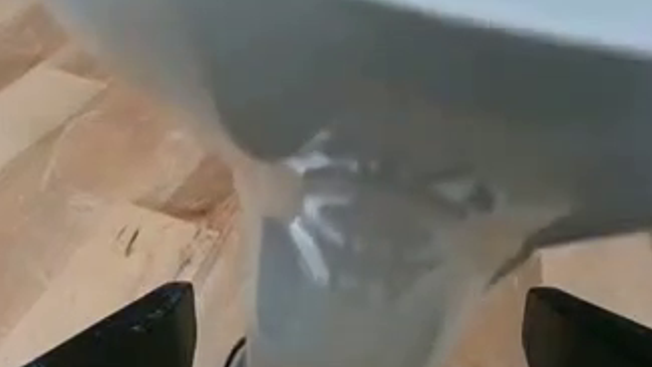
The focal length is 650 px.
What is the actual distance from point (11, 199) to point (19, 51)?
0.397ft

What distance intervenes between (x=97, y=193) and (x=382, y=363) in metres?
0.202

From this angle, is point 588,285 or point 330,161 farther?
point 588,285

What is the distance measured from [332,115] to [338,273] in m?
0.024

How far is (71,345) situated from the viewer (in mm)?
78

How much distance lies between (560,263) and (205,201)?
0.154m

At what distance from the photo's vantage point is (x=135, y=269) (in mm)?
233

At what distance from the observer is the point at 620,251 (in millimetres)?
301

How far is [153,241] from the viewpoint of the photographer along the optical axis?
9.68 inches

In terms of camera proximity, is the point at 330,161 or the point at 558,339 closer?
the point at 330,161

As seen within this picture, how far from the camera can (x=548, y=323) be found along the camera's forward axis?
0.096 metres

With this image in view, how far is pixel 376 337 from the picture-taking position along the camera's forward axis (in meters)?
0.083

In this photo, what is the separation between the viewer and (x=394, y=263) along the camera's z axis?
7.2cm

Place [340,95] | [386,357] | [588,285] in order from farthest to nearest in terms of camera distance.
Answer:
1. [588,285]
2. [386,357]
3. [340,95]

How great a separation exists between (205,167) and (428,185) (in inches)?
9.29

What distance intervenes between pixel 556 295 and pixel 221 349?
139 millimetres

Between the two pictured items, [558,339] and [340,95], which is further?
[558,339]

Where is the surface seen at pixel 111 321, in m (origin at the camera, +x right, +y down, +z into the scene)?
(-0.029, 0.019, 0.086)

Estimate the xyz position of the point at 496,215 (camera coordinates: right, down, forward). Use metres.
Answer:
(0.016, 0.003, 0.064)

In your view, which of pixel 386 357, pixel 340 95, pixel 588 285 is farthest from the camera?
pixel 588 285

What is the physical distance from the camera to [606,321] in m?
0.088

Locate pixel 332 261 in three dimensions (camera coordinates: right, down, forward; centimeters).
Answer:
(0.1, 0.9, 7.3)

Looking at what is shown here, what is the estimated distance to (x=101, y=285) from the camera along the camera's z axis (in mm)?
224
